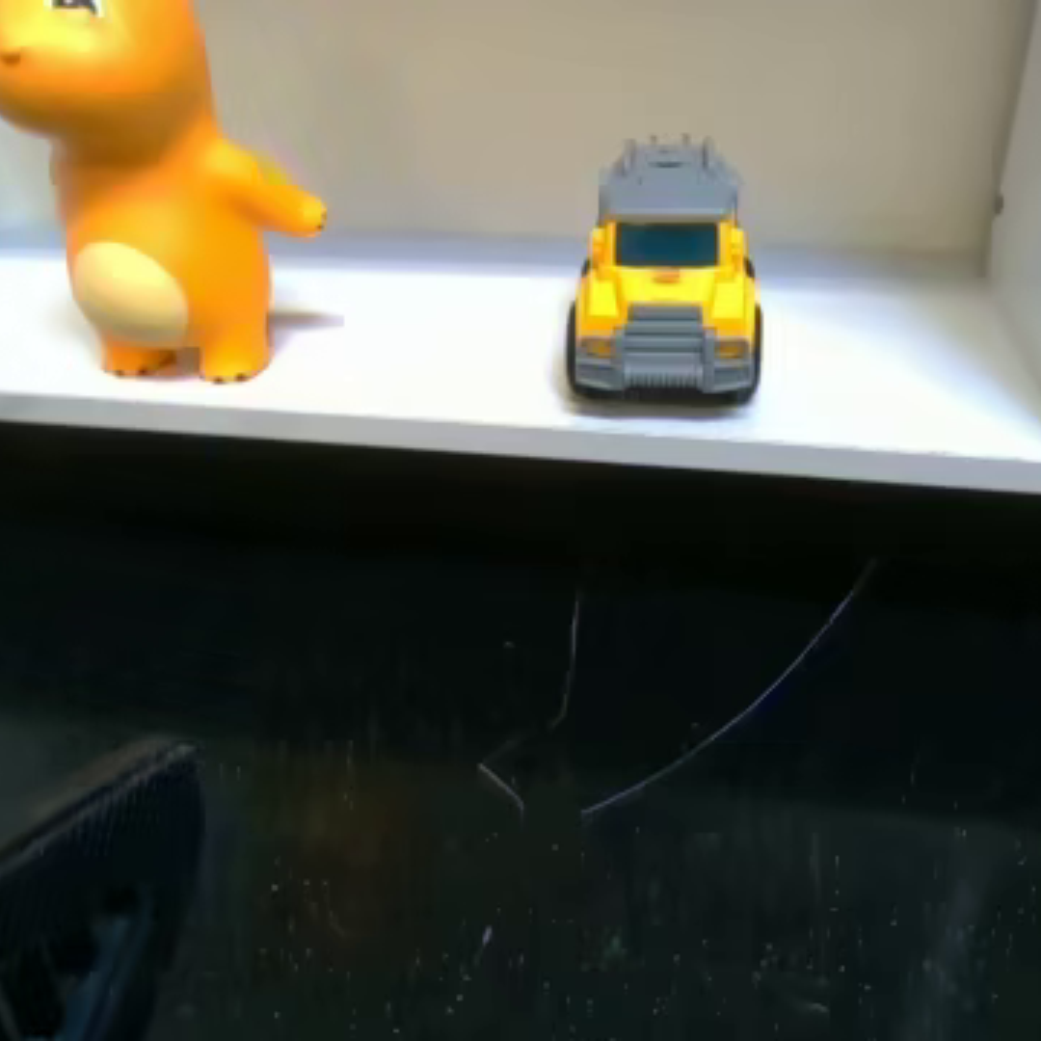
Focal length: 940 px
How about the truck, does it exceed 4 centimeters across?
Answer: yes
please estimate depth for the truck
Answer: 28.4 centimeters
